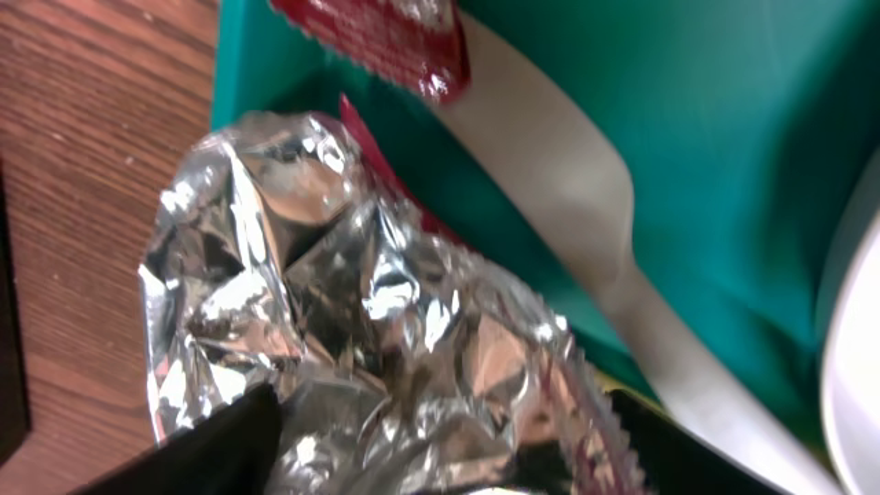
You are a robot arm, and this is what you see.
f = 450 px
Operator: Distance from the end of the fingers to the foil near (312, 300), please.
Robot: 3.5 cm
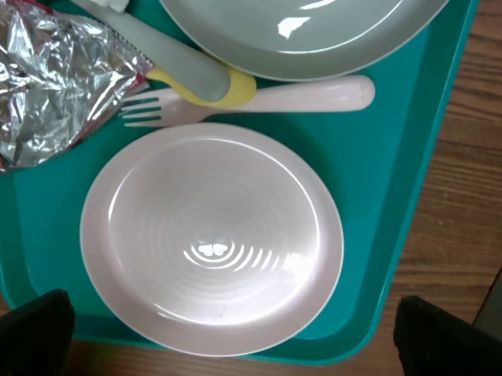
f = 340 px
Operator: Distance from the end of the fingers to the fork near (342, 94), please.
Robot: 16.2 cm
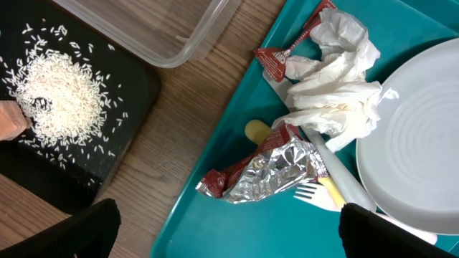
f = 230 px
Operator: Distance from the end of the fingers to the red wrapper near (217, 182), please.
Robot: 13.1 cm
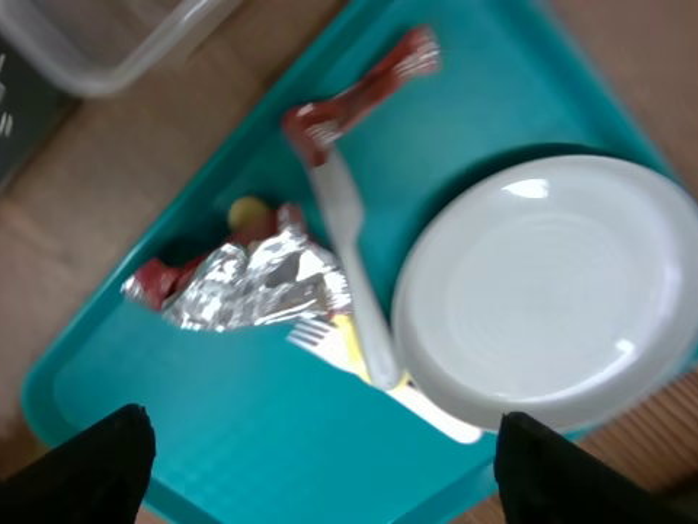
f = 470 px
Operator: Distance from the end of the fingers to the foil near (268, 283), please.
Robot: 14.4 cm
